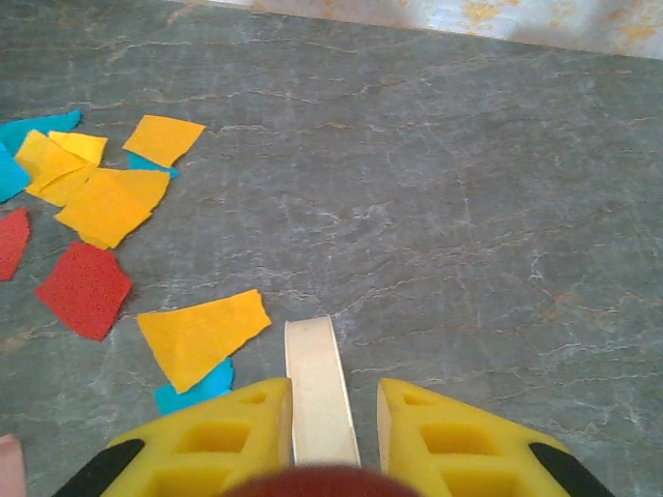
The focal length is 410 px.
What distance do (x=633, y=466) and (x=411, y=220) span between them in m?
0.200

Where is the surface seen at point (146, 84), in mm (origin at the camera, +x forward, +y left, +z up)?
(353, 166, 141)

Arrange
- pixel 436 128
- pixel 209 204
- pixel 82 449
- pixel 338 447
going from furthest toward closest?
pixel 436 128 → pixel 209 204 → pixel 82 449 → pixel 338 447

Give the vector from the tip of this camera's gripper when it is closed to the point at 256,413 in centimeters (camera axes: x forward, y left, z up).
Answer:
(-2.1, 1.5, 0.5)

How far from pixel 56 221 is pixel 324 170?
201mm

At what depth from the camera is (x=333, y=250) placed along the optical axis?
288mm

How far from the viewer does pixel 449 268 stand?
285 mm

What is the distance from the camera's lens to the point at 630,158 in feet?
1.090

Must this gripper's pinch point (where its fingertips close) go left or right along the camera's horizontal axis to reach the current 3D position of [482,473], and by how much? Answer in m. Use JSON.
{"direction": "right", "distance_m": 0.021}

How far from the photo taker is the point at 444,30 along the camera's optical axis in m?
0.394

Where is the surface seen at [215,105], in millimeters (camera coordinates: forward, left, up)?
(344, 102, 119)

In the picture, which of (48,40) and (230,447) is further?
(48,40)

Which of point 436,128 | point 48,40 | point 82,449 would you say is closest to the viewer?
point 82,449

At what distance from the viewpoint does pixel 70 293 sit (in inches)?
10.56

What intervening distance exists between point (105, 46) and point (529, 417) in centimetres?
45.9

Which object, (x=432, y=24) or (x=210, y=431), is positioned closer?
(x=210, y=431)

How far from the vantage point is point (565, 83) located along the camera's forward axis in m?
0.368

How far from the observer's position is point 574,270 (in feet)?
0.940

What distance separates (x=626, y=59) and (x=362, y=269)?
0.341 metres

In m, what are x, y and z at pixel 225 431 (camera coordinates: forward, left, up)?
(0.072, 0.020, -0.033)

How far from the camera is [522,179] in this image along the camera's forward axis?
1.048 ft

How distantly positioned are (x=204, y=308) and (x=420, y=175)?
0.616 ft

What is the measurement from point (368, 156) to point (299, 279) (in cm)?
11.6

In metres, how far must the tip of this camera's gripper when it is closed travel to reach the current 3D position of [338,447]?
0.064

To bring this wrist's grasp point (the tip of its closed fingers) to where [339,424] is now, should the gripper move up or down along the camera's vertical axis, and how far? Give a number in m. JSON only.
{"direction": "down", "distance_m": 0.031}

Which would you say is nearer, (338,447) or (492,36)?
(338,447)

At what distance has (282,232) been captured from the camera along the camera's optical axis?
11.54 inches
